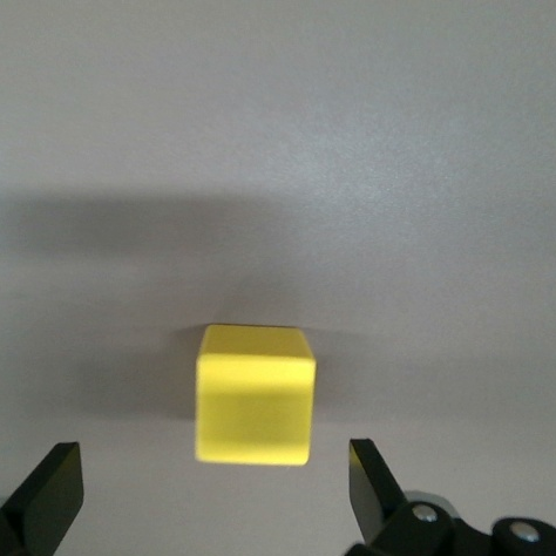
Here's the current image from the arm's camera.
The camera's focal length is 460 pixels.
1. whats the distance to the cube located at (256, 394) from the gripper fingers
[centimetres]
3.4 cm
